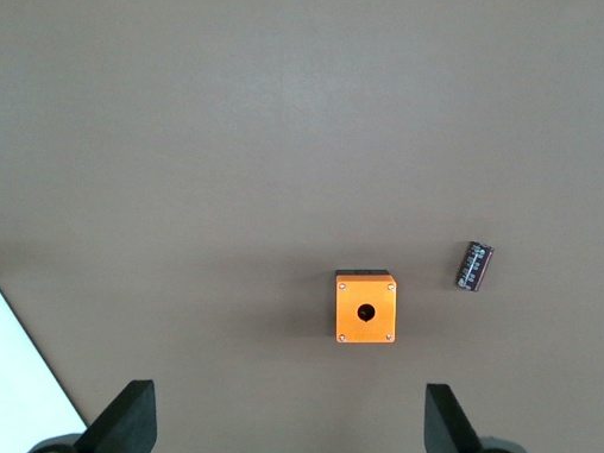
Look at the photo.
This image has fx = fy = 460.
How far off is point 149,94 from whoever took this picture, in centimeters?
Approximately 59.5 cm.
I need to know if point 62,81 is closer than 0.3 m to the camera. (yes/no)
no
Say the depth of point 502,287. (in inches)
It's about 24.2 in away.
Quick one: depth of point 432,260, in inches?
It's 24.2 in away.
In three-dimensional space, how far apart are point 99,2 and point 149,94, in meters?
I'd say 0.124 m.
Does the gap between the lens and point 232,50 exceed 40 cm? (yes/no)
yes
